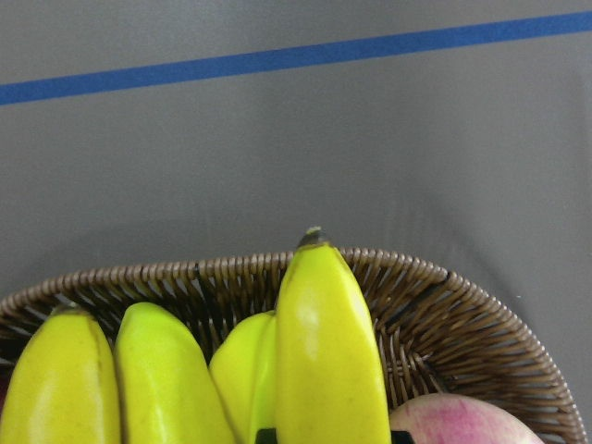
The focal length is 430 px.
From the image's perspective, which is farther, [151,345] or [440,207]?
[440,207]

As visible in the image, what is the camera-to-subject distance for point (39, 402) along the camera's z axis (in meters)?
0.142

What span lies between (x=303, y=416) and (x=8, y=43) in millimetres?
231

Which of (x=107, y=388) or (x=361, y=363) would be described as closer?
(x=361, y=363)

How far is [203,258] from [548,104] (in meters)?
0.200

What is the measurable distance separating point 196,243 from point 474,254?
0.149m

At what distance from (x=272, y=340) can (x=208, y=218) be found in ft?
0.284

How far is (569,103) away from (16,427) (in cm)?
28.5

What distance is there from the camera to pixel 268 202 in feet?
0.738

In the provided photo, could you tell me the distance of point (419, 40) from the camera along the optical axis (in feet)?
0.730

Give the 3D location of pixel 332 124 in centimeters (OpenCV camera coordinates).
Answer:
(1.9, -5.0, 22.4)

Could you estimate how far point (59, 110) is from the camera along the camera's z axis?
220mm

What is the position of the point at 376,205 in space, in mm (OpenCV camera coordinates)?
(43, -8, 227)

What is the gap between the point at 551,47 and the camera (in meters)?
0.224

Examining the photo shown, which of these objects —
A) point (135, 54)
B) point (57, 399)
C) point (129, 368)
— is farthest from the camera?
point (135, 54)

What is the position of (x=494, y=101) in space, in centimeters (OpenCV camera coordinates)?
(10.5, -6.3, 22.5)

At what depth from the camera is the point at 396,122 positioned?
224 mm

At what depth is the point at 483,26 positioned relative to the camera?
22.3cm

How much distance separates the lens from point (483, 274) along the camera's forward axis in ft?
0.754

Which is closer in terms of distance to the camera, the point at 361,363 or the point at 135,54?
the point at 361,363

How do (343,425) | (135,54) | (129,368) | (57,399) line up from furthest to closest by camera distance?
1. (135,54)
2. (129,368)
3. (57,399)
4. (343,425)

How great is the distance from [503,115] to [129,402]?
0.222m

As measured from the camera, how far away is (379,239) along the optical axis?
22.8 centimetres
